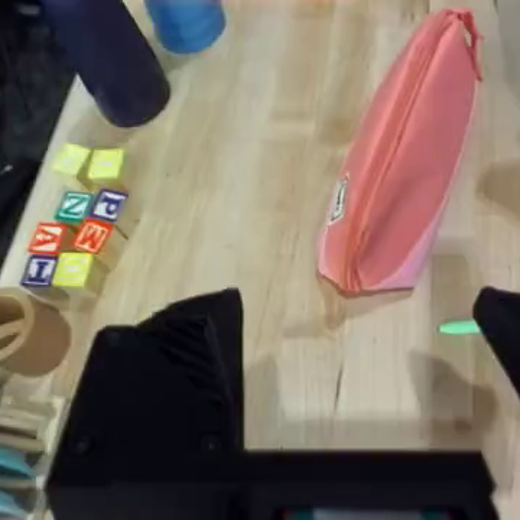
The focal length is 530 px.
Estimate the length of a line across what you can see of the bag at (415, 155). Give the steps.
Physical span: about 7.9 cm
Opposite edges: (355, 135), (455, 169)
Span in the image = sqrt((455 - 355)^2 + (169 - 135)^2) = 106 px
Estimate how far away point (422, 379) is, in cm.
37.1
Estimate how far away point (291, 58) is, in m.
0.519
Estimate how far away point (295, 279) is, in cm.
42.2
